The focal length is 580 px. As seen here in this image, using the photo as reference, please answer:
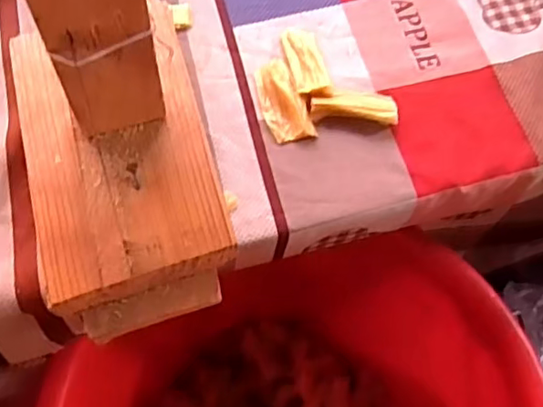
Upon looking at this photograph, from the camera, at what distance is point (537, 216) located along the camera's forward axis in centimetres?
55.7

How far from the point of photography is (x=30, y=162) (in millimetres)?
279

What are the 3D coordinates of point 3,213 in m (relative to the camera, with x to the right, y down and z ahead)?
(-0.146, 0.005, 0.313)

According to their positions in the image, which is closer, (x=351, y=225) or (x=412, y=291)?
(x=351, y=225)

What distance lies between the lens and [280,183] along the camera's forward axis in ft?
1.077

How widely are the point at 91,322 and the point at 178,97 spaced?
4.72 inches

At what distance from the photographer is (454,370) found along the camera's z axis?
44.9 centimetres

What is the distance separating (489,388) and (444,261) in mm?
95

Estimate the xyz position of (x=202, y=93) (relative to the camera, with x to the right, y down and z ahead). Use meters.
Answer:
(-0.042, -0.067, 0.350)

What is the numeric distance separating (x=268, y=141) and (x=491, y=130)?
0.133 meters

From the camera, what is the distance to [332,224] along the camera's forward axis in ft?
1.065

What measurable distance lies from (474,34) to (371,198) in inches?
5.63

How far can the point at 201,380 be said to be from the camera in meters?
0.580

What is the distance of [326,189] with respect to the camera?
12.89 inches

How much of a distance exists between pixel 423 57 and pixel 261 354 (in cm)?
32.9

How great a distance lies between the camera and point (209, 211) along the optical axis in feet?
0.896

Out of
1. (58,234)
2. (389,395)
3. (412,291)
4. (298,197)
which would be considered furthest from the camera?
(389,395)

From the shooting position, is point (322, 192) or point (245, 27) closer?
point (322, 192)

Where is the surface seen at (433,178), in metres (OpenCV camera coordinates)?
(0.092, -0.014, 0.331)

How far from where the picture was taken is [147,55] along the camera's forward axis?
0.250 meters

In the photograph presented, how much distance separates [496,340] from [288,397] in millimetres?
219

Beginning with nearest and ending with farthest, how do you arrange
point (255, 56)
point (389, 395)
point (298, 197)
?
point (298, 197) < point (255, 56) < point (389, 395)

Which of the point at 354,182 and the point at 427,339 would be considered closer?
the point at 354,182
